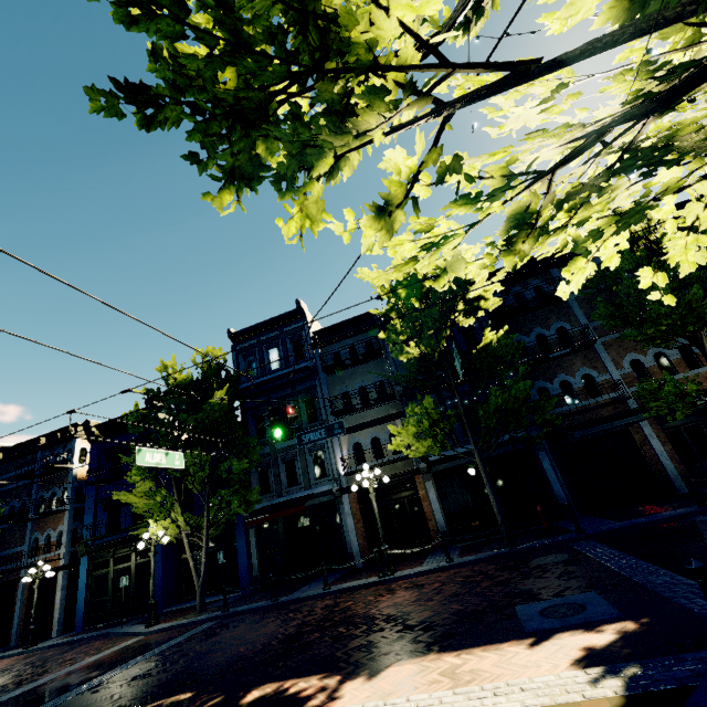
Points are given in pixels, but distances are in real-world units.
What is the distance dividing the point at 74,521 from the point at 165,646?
16.7 meters

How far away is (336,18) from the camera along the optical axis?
5.24ft

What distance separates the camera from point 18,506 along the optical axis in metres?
23.2

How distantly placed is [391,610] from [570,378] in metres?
13.0

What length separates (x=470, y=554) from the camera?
12117mm

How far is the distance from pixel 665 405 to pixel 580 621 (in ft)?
32.4

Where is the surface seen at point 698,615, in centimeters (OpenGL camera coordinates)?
(435, -331, -446)

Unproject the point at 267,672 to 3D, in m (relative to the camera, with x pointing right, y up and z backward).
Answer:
(-1.52, -5.67, -6.29)

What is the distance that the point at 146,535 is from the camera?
582 inches

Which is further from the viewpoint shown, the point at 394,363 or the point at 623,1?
the point at 394,363

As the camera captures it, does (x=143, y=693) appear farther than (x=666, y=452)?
No

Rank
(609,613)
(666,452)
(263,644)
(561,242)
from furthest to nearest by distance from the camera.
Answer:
(666,452) → (263,644) → (609,613) → (561,242)

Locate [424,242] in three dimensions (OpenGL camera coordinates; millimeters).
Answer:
(553, 861, -2742)

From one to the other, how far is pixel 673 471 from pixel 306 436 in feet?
47.1

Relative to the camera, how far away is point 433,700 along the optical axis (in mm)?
4047

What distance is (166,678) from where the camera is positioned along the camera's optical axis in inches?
291

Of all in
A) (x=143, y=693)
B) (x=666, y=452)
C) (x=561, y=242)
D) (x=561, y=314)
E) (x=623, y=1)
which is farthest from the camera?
(x=561, y=314)

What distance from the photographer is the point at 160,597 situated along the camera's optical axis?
17.8m

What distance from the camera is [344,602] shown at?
10227mm

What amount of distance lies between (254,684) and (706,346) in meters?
15.6

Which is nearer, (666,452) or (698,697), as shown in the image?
(698,697)

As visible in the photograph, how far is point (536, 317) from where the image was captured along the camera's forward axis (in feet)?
57.8

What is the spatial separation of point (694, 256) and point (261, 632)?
11.5 metres
